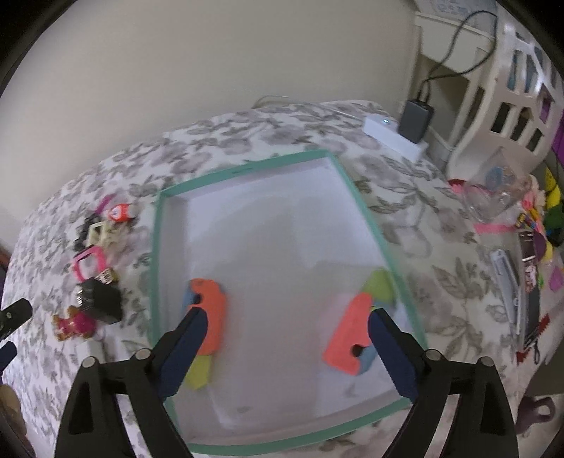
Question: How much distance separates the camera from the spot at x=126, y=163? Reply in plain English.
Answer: 34.0cm or so.

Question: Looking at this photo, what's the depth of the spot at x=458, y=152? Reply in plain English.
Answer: About 24.2cm.

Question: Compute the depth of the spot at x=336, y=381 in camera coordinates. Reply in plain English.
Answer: The spot at x=336, y=381 sits about 16.0cm away.

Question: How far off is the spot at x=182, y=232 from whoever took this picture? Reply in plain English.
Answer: About 24.1cm.

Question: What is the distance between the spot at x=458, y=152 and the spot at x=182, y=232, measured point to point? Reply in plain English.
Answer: Straight line: 42.9cm.

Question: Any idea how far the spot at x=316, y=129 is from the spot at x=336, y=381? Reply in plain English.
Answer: 36.4cm

